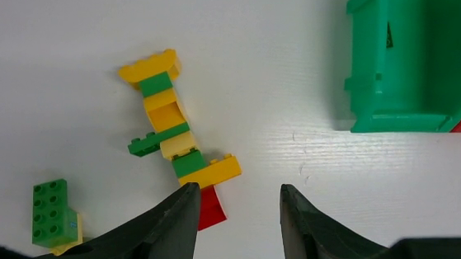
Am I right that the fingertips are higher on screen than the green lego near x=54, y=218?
Yes.
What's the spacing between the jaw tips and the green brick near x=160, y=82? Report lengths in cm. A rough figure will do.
About 21cm.
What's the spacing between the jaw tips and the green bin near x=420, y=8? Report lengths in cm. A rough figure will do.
About 37cm.
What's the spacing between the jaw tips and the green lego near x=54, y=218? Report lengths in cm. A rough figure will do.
About 26cm.
